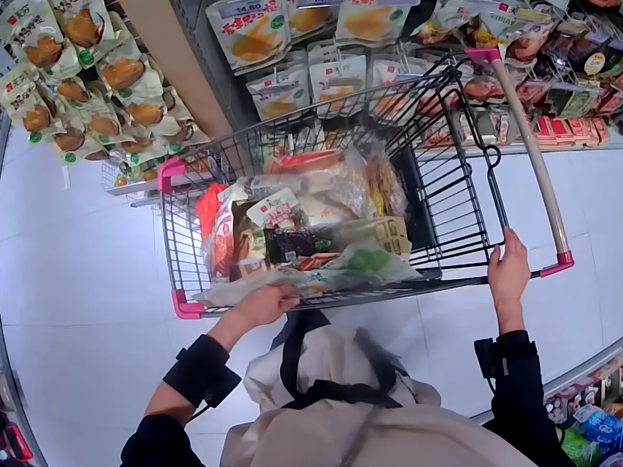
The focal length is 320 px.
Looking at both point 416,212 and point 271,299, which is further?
point 416,212

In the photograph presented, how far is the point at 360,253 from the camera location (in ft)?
2.425

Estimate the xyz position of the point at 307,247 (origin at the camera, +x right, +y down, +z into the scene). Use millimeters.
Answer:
(-10, 33, 778)

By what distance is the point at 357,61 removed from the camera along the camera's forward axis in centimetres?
79.7

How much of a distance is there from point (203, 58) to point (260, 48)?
0.174m

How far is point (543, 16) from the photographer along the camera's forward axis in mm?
463

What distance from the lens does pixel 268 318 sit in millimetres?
483

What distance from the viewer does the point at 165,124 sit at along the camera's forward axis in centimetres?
61.4

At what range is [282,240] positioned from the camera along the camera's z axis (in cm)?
76.5

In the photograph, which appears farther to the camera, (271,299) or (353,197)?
(353,197)

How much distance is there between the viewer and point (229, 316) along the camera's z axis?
0.455 m

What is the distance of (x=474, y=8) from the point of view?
52.7 cm

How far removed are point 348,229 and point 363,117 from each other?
2.390 feet

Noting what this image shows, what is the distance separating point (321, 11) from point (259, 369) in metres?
0.805

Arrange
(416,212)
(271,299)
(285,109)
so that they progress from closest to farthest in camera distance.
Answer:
(271,299), (416,212), (285,109)

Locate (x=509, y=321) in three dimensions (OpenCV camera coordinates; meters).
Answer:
(0.300, 0.143, 0.412)

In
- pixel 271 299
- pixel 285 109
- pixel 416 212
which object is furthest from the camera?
pixel 285 109

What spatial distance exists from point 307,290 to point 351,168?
1.135 feet

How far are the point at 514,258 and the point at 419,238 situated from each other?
33.6 cm

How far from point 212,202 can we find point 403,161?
0.518 meters

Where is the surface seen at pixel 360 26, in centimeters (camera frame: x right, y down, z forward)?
(9.9, -51.0, 66.1)

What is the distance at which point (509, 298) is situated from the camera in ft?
1.403
